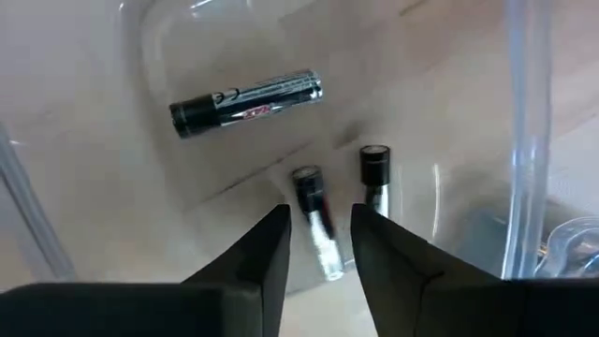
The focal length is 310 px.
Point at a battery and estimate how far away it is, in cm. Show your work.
Location: (219, 109)
Edges: (172, 122), (320, 83)
Size in pixels = sqrt((320 - 172)**2 + (122 - 83)**2) = 153 px
True size ~ 5.0 cm
Depth = focal length * true size / size in pixels = 310 * 5.0 / 153 = 10.1 cm
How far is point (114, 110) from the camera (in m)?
0.093
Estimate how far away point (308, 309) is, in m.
0.143
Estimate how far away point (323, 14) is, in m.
0.103
